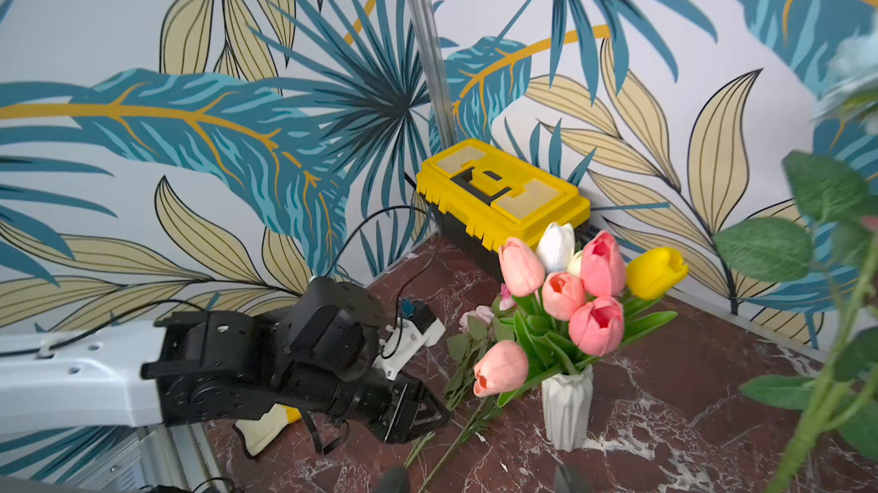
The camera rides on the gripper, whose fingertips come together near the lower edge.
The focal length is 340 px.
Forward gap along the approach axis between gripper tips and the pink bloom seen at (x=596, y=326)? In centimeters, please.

approximately 13.3cm

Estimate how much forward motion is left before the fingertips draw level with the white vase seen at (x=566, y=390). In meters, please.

approximately 0.227m

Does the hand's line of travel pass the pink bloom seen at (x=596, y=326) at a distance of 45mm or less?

no

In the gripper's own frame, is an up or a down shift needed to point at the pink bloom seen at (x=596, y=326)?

down

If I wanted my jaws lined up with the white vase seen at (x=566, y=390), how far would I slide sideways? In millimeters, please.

right by 94mm

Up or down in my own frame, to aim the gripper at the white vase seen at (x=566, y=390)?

down

